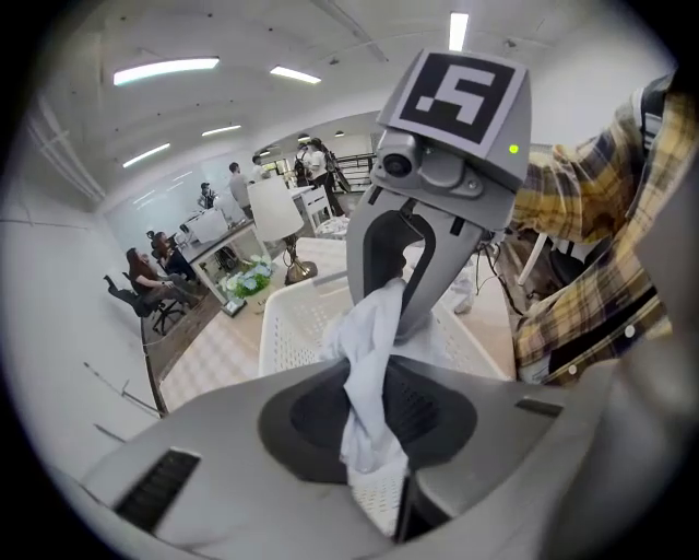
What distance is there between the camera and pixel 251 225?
151.7 centimetres

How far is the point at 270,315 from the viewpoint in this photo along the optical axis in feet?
0.827

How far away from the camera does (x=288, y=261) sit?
2.503 feet

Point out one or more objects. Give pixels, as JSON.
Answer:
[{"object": "garment", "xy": [367, 362]}]

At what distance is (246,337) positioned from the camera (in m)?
0.451

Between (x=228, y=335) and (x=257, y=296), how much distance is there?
17.8cm

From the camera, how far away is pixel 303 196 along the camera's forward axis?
5.148 ft

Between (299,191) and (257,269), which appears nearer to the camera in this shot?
(257,269)

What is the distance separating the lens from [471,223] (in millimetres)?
93

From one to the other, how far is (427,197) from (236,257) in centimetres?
313.4

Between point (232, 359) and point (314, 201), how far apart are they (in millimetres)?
1706

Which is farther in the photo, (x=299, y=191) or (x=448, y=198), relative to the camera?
(x=299, y=191)

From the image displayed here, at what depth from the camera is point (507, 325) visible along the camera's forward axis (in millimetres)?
370

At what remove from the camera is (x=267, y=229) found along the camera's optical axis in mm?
454

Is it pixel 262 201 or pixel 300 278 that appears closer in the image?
pixel 262 201

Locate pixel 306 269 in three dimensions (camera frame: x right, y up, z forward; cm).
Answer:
(-22.7, 2.0, 63.2)

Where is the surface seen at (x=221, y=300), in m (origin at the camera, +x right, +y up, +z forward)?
(-1.481, -0.266, 1.387)

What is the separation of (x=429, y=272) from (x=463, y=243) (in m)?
0.029
